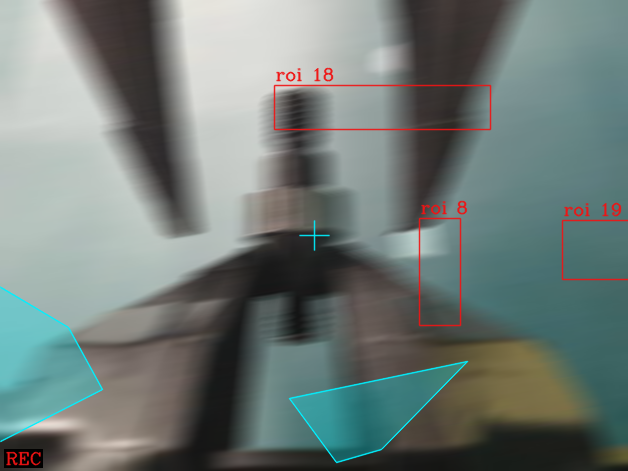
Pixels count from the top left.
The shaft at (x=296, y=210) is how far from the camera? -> 0.154 m
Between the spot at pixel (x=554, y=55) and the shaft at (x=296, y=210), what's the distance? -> 0.154 m
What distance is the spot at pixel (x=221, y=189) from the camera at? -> 0.251 m
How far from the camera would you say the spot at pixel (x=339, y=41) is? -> 0.275 m
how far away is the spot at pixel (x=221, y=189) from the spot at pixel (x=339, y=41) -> 0.084 m
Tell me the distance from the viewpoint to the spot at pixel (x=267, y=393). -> 0.212 m
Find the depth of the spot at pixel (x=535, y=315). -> 0.208 m
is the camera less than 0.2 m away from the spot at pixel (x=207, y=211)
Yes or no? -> No
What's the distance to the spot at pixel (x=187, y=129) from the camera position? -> 0.268 m
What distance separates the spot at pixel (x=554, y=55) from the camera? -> 0.251 m
